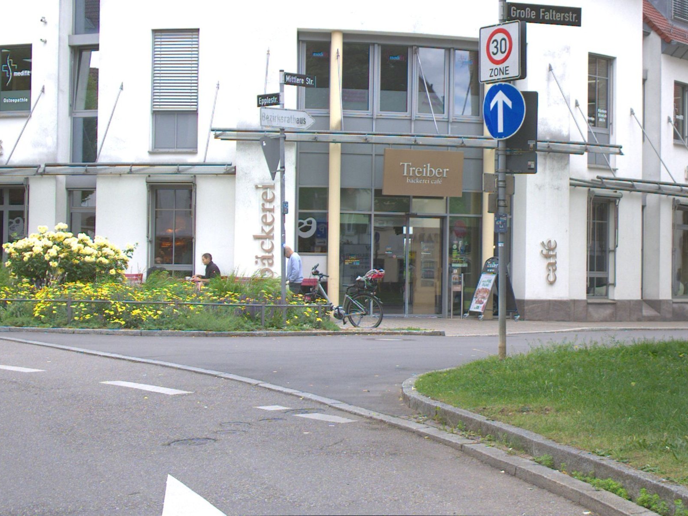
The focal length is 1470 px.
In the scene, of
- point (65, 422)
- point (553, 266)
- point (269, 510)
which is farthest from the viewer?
point (553, 266)

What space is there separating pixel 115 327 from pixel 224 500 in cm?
1456

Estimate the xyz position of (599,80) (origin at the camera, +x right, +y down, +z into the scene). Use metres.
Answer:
(6.05, -4.19, 34.88)

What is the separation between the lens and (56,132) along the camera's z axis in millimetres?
33633

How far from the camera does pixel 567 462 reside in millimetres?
8809

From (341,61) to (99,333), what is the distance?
39.3 feet

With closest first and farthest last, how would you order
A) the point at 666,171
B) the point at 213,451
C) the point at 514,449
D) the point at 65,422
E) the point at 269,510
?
1. the point at 269,510
2. the point at 514,449
3. the point at 213,451
4. the point at 65,422
5. the point at 666,171

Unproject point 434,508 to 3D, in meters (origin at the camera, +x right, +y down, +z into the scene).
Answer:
(0.50, 1.38, 8.16)

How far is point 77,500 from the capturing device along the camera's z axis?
28.2 ft

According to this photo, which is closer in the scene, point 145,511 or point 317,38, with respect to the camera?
point 145,511

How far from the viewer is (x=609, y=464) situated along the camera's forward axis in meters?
8.49

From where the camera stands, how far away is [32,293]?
994 inches

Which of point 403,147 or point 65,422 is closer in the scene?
point 65,422

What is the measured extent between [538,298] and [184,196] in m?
8.96

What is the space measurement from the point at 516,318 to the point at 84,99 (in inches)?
438

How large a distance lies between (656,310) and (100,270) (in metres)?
16.6

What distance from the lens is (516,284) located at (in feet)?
108

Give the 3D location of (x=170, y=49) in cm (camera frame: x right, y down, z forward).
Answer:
(-385, -461, 3277)

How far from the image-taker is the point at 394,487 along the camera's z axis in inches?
344

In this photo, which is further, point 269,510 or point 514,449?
point 514,449

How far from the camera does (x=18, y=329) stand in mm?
22507

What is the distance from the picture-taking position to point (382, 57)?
32.7 meters

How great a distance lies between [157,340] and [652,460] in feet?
43.9
